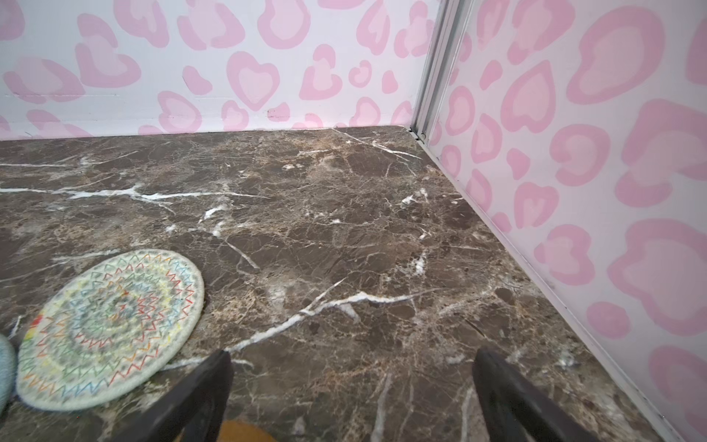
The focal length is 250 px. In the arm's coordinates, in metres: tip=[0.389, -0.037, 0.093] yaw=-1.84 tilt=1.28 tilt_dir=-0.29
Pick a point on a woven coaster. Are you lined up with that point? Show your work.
Woven coaster: at (114, 326)
Spot straight below the gripper: (339, 415)
Gap right in the image: about -0.155 m
Gap up in the image: about 0.044 m
Image right, in the arm's axes = (cos(yaw), sin(yaw)) = (cos(-1.84), sin(-1.84)) = (-0.266, -0.964)
Image up, in the arm's axes = (-sin(yaw), cos(yaw)) = (0.964, -0.266)
Move = gap right * image right + gap up * image up = -0.155 * (-0.266, -0.964) + 0.044 * (0.964, -0.266) = (0.084, 0.138) m
Target = tip + move = (0.389, -0.037) + (0.084, 0.138) = (0.473, 0.101) m
Length of the move = sqrt(0.084^2 + 0.138^2) = 0.162 m
Lined up (within 0.02 m)? 0.162 >= 0.02, so no
